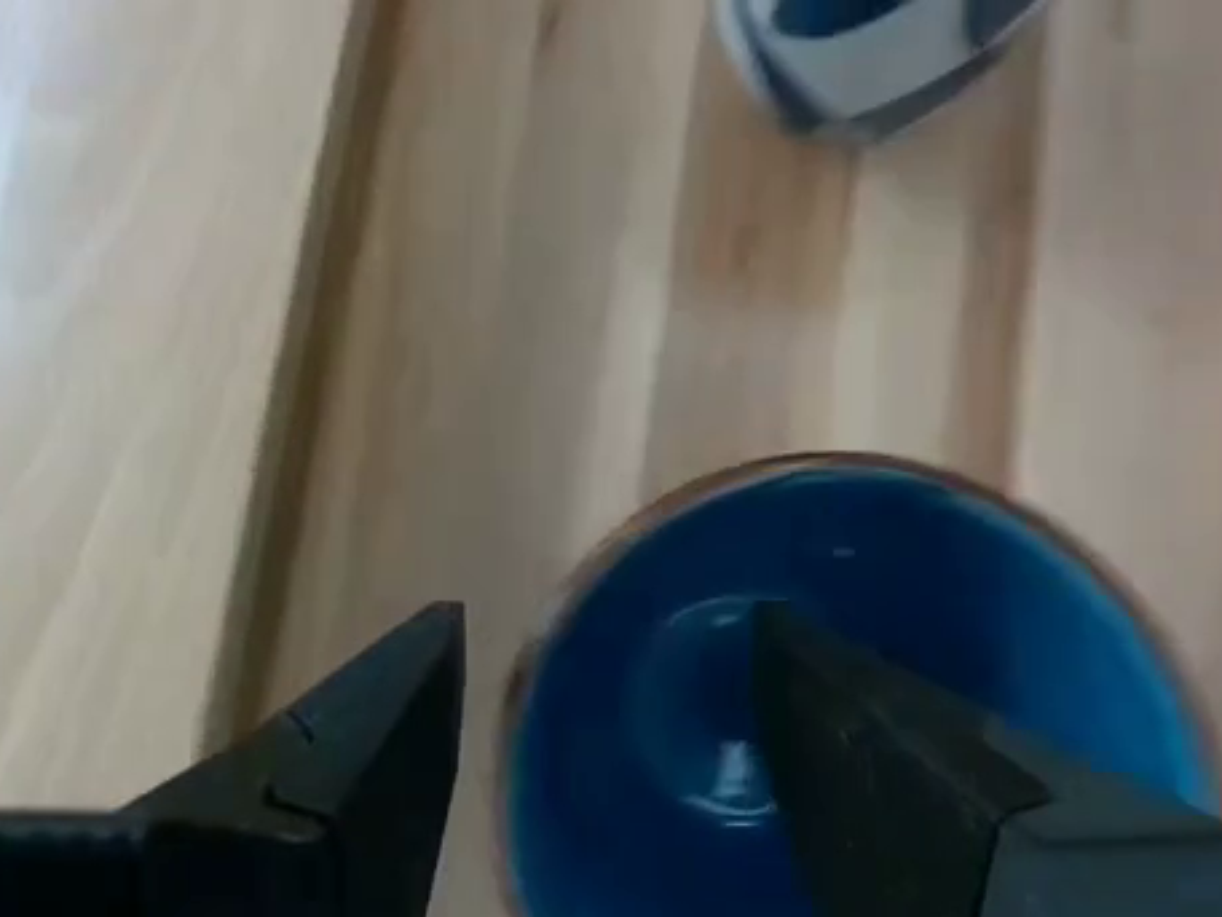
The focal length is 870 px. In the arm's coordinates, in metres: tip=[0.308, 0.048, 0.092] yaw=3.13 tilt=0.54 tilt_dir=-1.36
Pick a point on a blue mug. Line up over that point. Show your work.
Blue mug: pixel (644, 628)
Where the gripper would land: (636, 644)
Error right in the picture ≈ 0.002 m
Error up in the picture ≈ 0.003 m
Picture right, in the arm's axes = (cos(yaw), sin(yaw)) = (cos(3.13), sin(3.13)) = (-1.000, 0.012)
Picture up, in the arm's axes = (-sin(yaw), cos(yaw)) = (-0.012, -1.000)
Move = error right · picture right + error up · picture up = 0.002 · (-1.000, 0.012) + 0.003 · (-0.012, -1.000) = (-0.002, -0.003) m
Goal = tip + move = (0.308, 0.048) + (-0.002, -0.003) = (0.306, 0.045) m
Length of the move = √((-0.002)² + (-0.003)²) = 0.004 m
Lined up before the move (within 0.02 m)? 0.004 < 0.02, so yes
